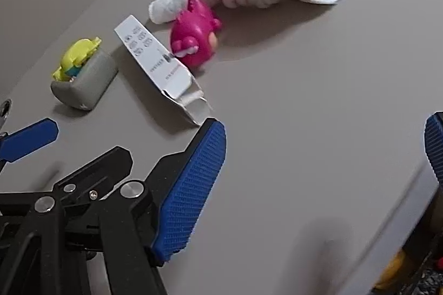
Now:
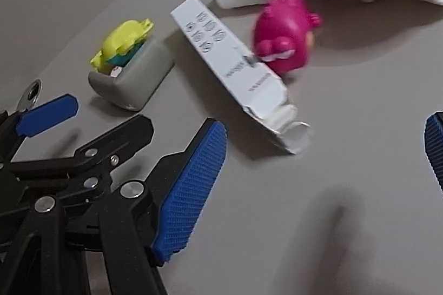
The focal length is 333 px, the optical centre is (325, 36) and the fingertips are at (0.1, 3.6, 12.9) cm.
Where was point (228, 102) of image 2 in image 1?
[152, 90]
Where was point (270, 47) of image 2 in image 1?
[180, 46]
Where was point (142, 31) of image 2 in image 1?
[92, 46]
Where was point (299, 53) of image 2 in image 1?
[203, 49]
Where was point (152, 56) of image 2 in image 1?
[101, 64]
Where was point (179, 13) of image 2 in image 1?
[120, 29]
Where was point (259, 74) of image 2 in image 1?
[172, 66]
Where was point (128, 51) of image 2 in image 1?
[82, 62]
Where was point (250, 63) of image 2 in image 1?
[167, 59]
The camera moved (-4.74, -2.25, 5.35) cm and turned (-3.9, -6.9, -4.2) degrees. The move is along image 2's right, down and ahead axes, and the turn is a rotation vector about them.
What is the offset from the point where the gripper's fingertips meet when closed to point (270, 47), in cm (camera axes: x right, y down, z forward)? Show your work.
In image 1: (180, 46)
Lens distortion: too large to triangulate
Estimated depth ≈ 18.9 cm
Right of the camera = (x - centre x) · depth / focal length = (270 - 325) · 18.9 / 333 = -3.1 cm
Down from the camera = (y - centre y) · depth / focal length = (47 - 36) · 18.9 / 333 = 0.6 cm
From the fingertips = (right, down, depth) - fingertips = (-3.1, 0.6, 18.9) - (0.1, 3.6, 12.9) = (-3.2, -3.0, 6.0) cm
Would the fingertips close on that exact spot? no
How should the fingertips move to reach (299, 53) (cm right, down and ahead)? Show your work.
In image 1: (203, 49)
Lens distortion: too large to triangulate
Estimated depth ≈ 19.5 cm
Right of the camera = (x - centre x) · depth / focal length = (299 - 325) · 19.5 / 333 = -1.5 cm
Down from the camera = (y - centre y) · depth / focal length = (53 - 36) · 19.5 / 333 = 1.0 cm
From the fingertips = (right, down, depth) - fingertips = (-1.5, 1.0, 19.5) - (0.1, 3.6, 12.9) = (-1.6, -2.6, 6.6) cm
Would the fingertips close on that exact spot? no
